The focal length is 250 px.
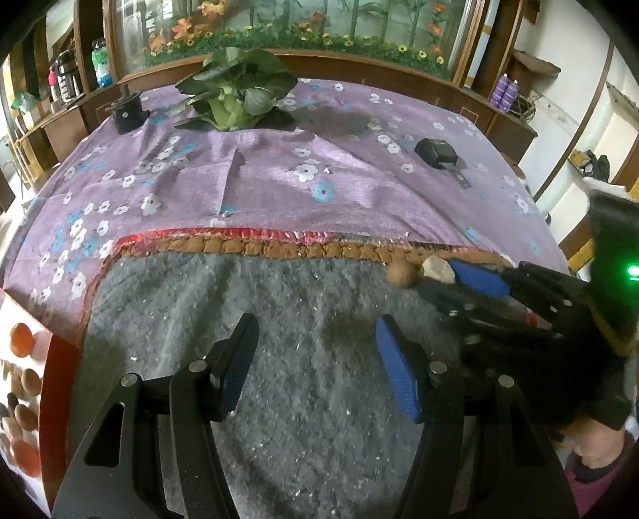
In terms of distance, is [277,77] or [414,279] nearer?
[414,279]

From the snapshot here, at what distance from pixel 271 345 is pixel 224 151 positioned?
226 mm

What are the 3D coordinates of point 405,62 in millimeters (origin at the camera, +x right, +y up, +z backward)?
(447, 1001, -875)

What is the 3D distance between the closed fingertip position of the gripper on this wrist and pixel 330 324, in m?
0.028

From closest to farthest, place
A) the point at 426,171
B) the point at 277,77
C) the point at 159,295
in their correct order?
the point at 159,295, the point at 277,77, the point at 426,171

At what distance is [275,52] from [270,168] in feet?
3.370

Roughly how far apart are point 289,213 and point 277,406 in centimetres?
14.9

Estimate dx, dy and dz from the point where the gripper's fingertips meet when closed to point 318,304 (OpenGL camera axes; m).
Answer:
(0.001, 0.006, -0.032)

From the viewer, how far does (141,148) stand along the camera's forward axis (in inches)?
10.27

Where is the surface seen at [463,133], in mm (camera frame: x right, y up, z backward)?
(300, 259, -387)

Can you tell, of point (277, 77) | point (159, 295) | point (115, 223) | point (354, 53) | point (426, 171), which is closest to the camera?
point (159, 295)

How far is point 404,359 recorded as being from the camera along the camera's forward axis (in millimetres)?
81

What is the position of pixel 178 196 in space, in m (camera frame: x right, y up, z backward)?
(-0.138, 0.064, -0.212)

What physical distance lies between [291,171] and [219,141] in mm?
115

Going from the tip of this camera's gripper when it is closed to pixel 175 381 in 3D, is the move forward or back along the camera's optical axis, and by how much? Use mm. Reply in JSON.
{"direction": "back", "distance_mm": 67}

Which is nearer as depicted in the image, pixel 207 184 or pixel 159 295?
pixel 159 295

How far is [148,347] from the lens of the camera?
12.9cm

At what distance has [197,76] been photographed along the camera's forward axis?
20.3 centimetres

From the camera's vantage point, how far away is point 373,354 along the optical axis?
0.486ft

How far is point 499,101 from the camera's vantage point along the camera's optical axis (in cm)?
84.9

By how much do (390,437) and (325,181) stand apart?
0.217 m

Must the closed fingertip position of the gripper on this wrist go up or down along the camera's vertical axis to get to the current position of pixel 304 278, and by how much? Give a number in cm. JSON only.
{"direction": "up", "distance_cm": 2.2}

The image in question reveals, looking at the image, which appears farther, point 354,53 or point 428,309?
point 354,53

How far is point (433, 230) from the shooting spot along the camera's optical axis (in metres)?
0.213

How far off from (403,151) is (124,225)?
13.56 inches

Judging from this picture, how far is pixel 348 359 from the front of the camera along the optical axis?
145 mm

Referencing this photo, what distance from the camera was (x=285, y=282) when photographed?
0.167m
